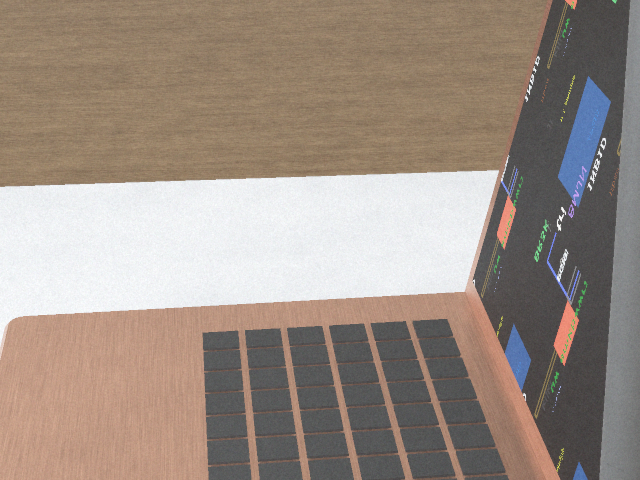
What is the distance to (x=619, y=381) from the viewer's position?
0.935ft

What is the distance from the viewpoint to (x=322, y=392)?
2.029ft

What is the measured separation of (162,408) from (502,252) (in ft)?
0.542

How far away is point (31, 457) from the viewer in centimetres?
57.7

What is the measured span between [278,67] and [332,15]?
46.4cm

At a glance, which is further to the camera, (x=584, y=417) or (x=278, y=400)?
(x=278, y=400)

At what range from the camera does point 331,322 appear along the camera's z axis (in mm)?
681

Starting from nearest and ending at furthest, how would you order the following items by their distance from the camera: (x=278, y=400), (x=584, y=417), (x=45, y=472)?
(x=584, y=417) < (x=45, y=472) < (x=278, y=400)

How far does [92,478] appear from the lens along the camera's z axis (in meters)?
0.563

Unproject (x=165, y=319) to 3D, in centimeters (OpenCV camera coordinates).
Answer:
(-7.1, 3.6, 68.6)

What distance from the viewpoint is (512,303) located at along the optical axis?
63.2 cm

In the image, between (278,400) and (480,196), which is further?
(480,196)

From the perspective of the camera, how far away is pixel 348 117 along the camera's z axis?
3.007 metres

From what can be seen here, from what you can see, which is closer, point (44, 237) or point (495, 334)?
point (495, 334)

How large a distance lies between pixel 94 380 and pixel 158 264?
0.149m

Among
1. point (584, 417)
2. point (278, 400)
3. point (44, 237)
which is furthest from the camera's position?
point (44, 237)

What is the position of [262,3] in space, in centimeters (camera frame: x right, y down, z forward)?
(-14.9, -61.3, 387.4)

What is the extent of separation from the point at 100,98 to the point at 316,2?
2.981 feet

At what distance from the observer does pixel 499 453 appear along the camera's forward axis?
57.4cm

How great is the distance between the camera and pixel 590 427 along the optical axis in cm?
52.0

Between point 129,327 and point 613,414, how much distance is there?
41.6 centimetres

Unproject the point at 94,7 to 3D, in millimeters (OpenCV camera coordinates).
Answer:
(-583, -601, 3867)

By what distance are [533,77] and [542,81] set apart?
15mm
